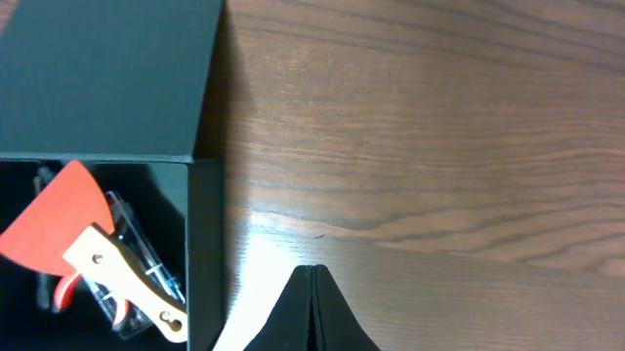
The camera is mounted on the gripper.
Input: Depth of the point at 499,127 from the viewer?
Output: 0.305 m
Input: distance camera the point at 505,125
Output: 0.305 m
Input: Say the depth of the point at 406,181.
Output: 0.314 m
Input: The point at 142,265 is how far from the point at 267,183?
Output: 0.136 m
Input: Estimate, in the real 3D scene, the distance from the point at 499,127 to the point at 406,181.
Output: 0.103 m
